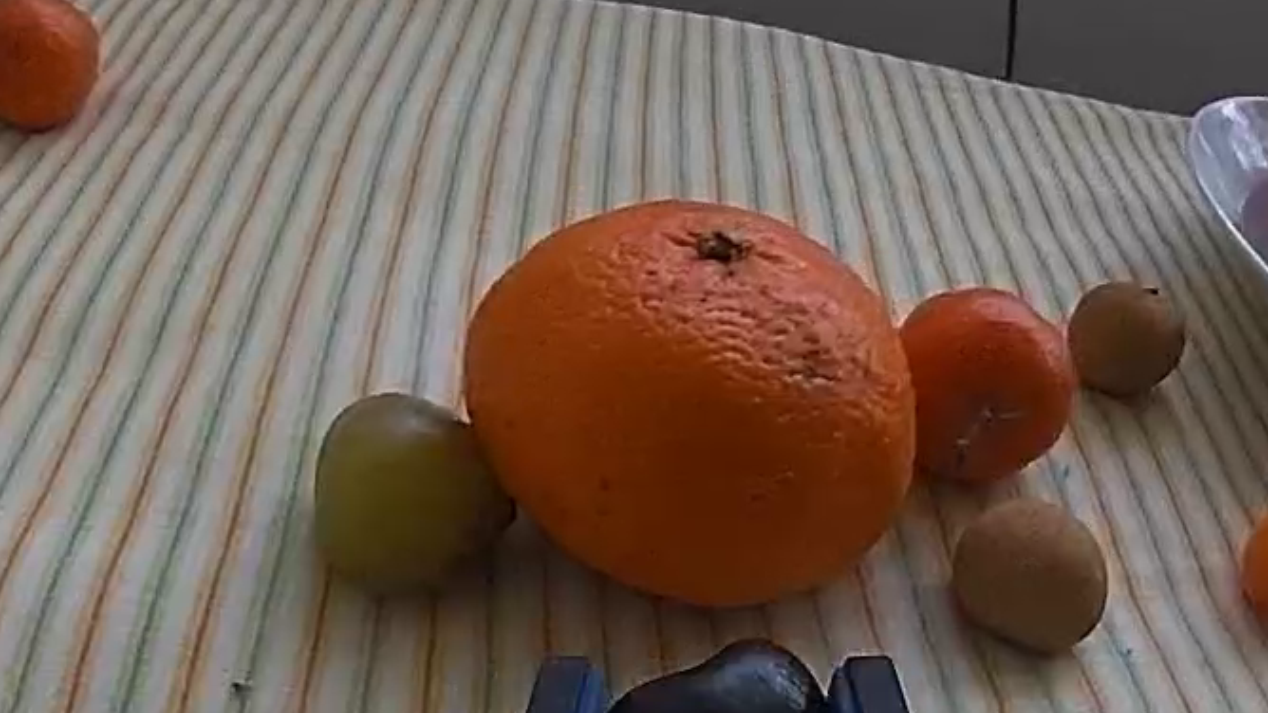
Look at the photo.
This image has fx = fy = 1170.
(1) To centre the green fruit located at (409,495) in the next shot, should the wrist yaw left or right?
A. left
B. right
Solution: A
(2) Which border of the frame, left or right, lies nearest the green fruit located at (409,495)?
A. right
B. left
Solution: B
